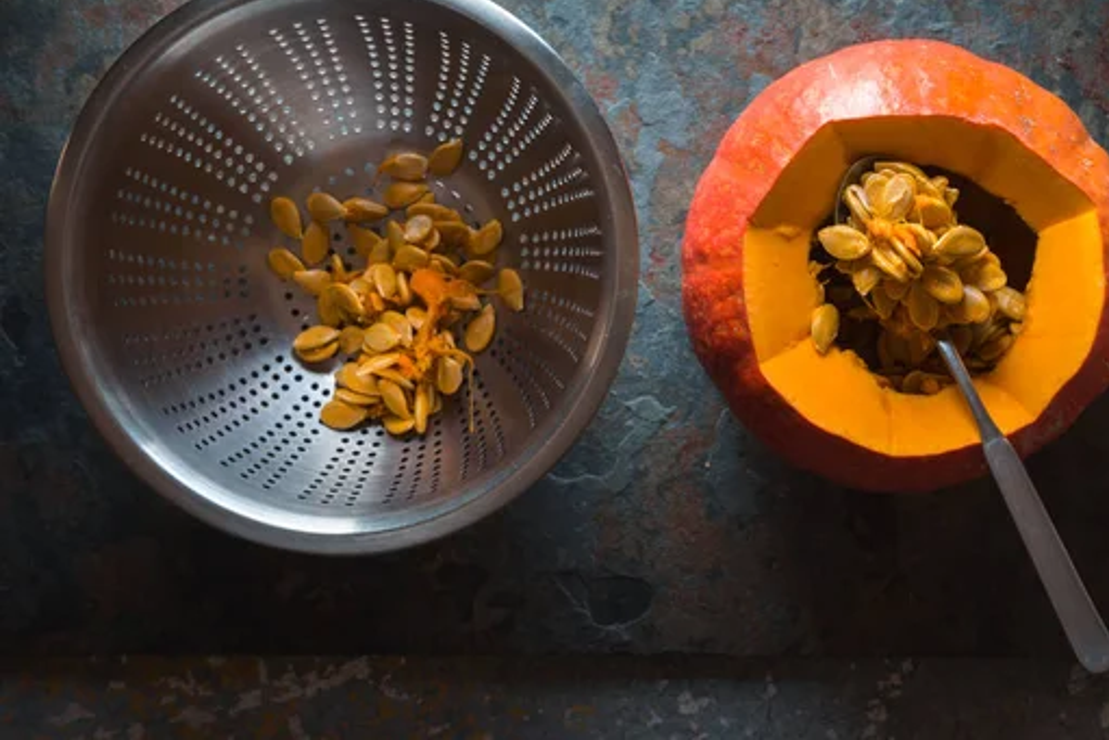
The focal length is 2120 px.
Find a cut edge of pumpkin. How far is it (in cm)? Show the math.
Position in the image: (843, 372)
Endpoints: (747, 307), (1103, 259)
Apparent size = √((1103 − 747)² + (307 − 259)²) = 359 px
True size ≈ 13.3 cm
Distance from the camera = focal length × true size ÷ apparent size = 2120 × 13.3 ÷ 359 = 78.5 cm
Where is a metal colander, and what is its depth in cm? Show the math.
Position in the image: (237, 322)
Endpoints: (116, 448), (550, 48)
Apparent size = √((550 − 116)² + (448 − 48)²) = 590 px
True size ≈ 23.7 cm
Distance from the camera = focal length × true size ÷ apparent size = 2120 × 23.7 ÷ 590 = 85.2 cm
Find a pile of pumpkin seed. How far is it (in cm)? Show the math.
Position in the image: (396, 294)
Endpoints: (391, 157), (400, 435)
Apparent size = √((400 − 391)² + (435 − 157)²) = 278 px
True size ≈ 11.6 cm
Distance from the camera = focal length × true size ÷ apparent size = 2120 × 11.6 ÷ 278 = 88.5 cm
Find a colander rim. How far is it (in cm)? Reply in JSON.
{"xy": [278, 519], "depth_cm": 80.4}
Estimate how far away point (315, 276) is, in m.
0.890
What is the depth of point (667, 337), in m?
0.908
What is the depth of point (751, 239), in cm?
78.7
